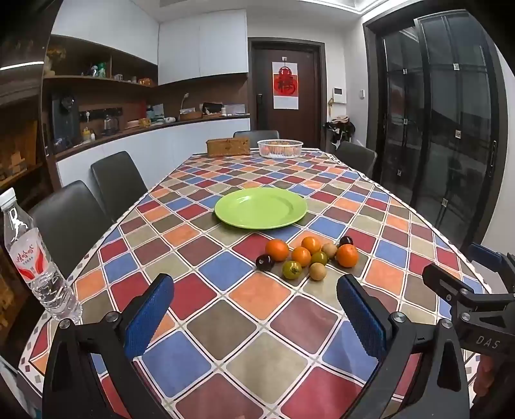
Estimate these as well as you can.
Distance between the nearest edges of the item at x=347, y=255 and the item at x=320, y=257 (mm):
18
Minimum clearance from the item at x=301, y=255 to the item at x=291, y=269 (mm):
12
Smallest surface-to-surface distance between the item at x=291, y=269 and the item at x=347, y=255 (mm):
67
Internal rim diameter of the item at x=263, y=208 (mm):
193
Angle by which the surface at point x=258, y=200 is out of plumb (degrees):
83
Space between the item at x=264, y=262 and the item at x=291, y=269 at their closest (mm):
19
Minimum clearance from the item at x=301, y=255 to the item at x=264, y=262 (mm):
32
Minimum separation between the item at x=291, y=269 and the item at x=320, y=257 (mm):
27
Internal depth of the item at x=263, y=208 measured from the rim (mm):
15
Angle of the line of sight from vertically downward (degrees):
63
